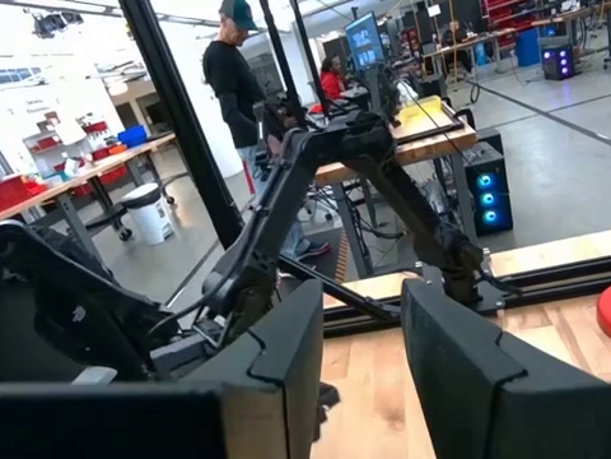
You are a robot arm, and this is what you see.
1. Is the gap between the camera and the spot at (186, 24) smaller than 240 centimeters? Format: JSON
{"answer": false}
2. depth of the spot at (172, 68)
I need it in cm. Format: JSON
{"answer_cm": 64.2}
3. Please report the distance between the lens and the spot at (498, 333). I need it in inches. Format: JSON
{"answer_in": 2.9}
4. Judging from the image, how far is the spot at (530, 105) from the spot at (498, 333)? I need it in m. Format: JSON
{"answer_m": 5.796}
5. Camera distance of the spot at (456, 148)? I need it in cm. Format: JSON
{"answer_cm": 179.2}
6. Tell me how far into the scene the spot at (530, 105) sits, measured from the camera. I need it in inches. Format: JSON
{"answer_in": 194.2}
